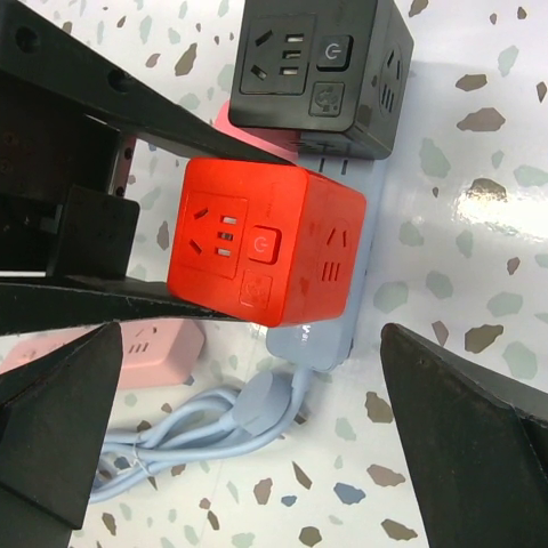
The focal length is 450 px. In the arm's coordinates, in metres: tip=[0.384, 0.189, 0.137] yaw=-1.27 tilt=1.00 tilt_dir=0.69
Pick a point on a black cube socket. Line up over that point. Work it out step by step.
Black cube socket: pixel (322, 65)
Going straight down, the gripper lands at: (291, 327)
Error right in the image ≈ 0.013 m
Error up in the image ≈ 0.101 m
Image right, in the arm's axes = (cos(yaw), sin(yaw)) = (cos(-1.27), sin(-1.27)) = (0.296, -0.955)
Image up, in the arm's axes = (-sin(yaw), cos(yaw)) = (0.955, 0.296)
Move = error right · image right + error up · image up = 0.013 · (0.296, -0.955) + 0.101 · (0.955, 0.296) = (0.100, 0.017) m
Target = tip + move = (0.384, 0.189) + (0.100, 0.017) = (0.484, 0.206) m
Length of the move = √(0.100² + 0.017²) = 0.101 m
Lined up before the move (within 0.02 m)? 0.101 ≥ 0.02, so no
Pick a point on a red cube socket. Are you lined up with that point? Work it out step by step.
Red cube socket: pixel (264, 250)
Going straight down, the gripper lands at: (291, 327)
Error right in the image ≈ -0.003 m
Error up in the image ≈ 0.029 m
Image right, in the arm's axes = (cos(yaw), sin(yaw)) = (cos(-1.27), sin(-1.27)) = (0.296, -0.955)
Image up, in the arm's axes = (-sin(yaw), cos(yaw)) = (0.955, 0.296)
Move = error right · image right + error up · image up = -0.003 · (0.296, -0.955) + 0.029 · (0.955, 0.296) = (0.027, 0.011) m
Target = tip + move = (0.384, 0.189) + (0.027, 0.011) = (0.411, 0.200) m
Length of the move = √(0.027² + 0.011²) = 0.029 m
Lined up (within 0.02 m)? 0.029 ≥ 0.02, so no
